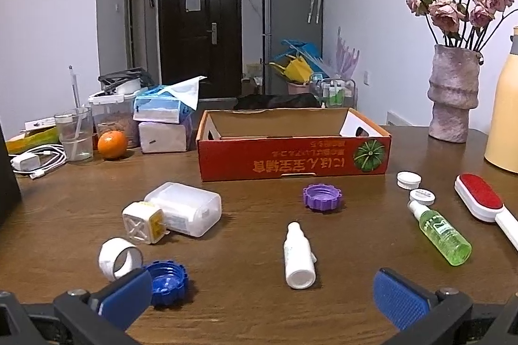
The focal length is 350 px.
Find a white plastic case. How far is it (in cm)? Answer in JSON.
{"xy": [187, 208], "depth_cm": 41.5}
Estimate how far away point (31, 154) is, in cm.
62.9
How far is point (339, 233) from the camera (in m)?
0.431
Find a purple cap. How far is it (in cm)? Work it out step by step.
Pixel: (323, 197)
Edges: (303, 198), (342, 198)
Apparent size = 342 - 303 = 39 px
Actual size ≈ 5.6 cm
Depth = focal length · actual size / apparent size = 350 · 5.6 / 39 = 50.3 cm
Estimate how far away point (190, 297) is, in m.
0.326
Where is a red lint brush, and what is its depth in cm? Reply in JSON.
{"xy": [492, 213], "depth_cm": 42.3}
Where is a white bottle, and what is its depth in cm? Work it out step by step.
Pixel: (299, 264)
Edges: (283, 256), (314, 254)
Apparent size = √((314 - 283)² + (256 - 254)²) = 31 px
Actual size ≈ 3.1 cm
Depth = focal length · actual size / apparent size = 350 · 3.1 / 31 = 35.0 cm
